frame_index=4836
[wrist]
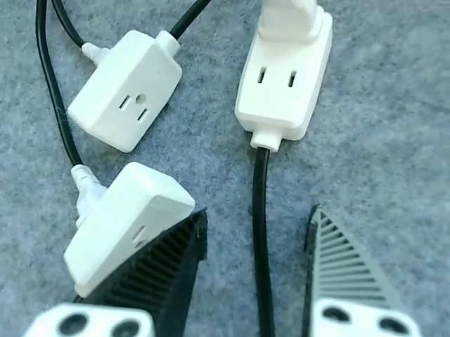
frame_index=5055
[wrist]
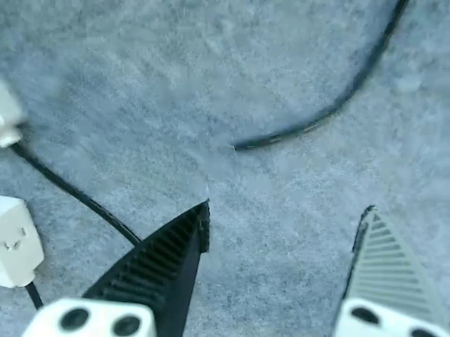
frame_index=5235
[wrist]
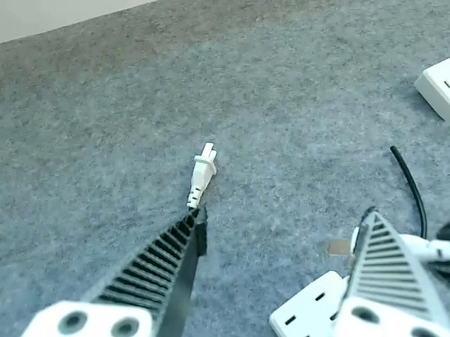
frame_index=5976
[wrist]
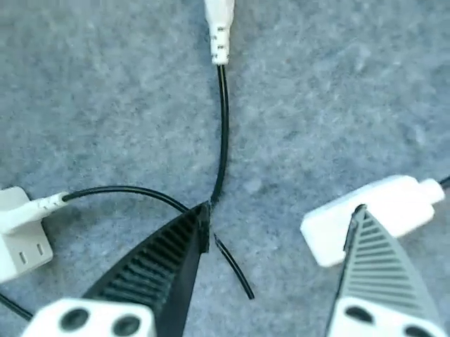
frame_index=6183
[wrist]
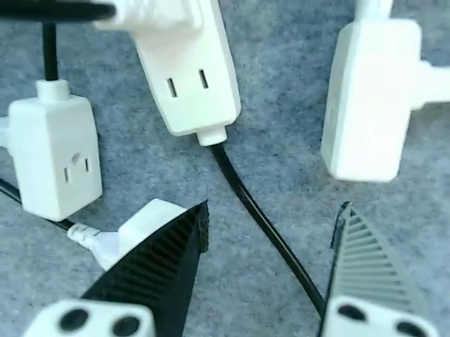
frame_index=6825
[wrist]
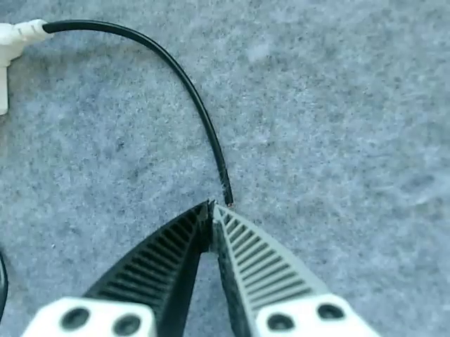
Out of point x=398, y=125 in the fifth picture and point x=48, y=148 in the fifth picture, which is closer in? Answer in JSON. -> {"result": "point x=398, y=125 in the fifth picture"}
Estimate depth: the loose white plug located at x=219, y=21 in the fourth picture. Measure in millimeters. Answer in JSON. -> {"result_mm": 149}
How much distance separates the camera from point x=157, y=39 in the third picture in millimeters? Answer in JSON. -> {"result_mm": 306}
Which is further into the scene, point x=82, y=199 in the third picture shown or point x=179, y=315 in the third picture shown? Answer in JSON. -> {"result": "point x=82, y=199 in the third picture shown"}
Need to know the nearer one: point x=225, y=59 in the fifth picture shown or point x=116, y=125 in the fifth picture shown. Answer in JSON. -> {"result": "point x=225, y=59 in the fifth picture shown"}
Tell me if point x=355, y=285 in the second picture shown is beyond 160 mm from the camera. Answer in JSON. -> {"result": false}
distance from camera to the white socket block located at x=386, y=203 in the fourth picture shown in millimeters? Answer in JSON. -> {"result_mm": 139}
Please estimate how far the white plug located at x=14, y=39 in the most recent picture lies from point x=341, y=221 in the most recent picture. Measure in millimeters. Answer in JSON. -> {"result_mm": 180}
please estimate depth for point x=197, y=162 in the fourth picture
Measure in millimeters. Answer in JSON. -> {"result_mm": 165}
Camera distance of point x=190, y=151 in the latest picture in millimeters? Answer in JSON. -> {"result_mm": 149}
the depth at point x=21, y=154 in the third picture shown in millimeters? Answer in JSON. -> {"result_mm": 275}
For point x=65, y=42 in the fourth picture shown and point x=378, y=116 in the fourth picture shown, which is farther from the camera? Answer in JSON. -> {"result": "point x=65, y=42 in the fourth picture shown"}
